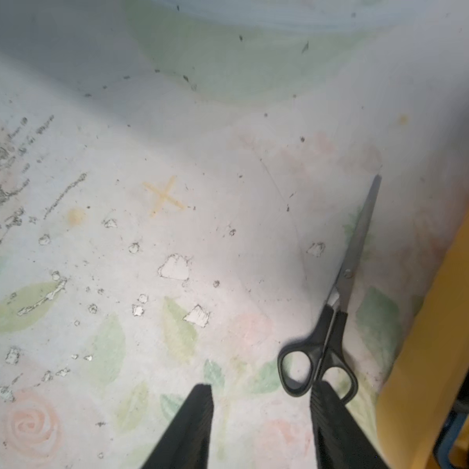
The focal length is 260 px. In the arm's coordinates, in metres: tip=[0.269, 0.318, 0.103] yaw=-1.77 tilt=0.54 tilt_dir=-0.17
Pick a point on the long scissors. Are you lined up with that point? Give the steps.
Long scissors: pixel (319, 346)
Spot straight below the gripper: (257, 330)
Gap right in the picture ≈ 0.043 m
Gap up in the picture ≈ -0.009 m
Picture right, in the arm's axes = (cos(yaw), sin(yaw)) = (cos(-1.77), sin(-1.77)) = (-0.198, -0.980)
Picture up, in the arm's axes = (-sin(yaw), cos(yaw)) = (0.980, -0.198)
Move = gap right × picture right + gap up × picture up = 0.043 × (-0.198, -0.980) + (-0.009) × (0.980, -0.198) = (-0.017, -0.040) m
Goal = tip + move = (0.269, 0.318) + (-0.017, -0.040) = (0.252, 0.278) m
Distance to move = √((-0.017)² + (-0.040)²) = 0.043 m
Lined up (within 0.02 m)? 0.043 ≥ 0.02, so no
